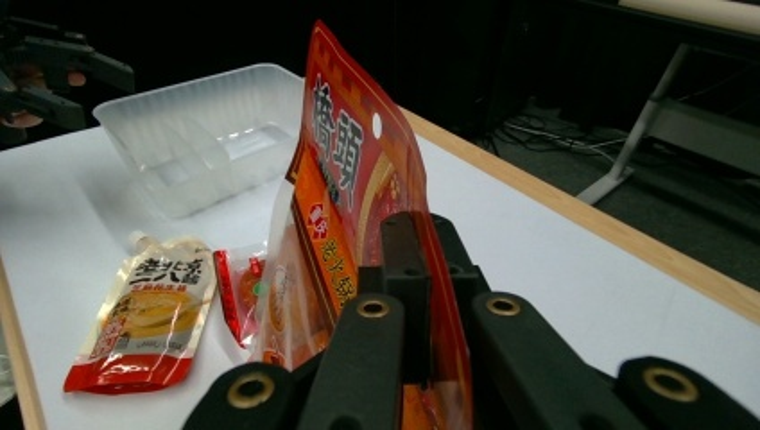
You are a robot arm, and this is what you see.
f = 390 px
Tip to tip, the packet at (133, 359) measures about 15.6 centimeters.
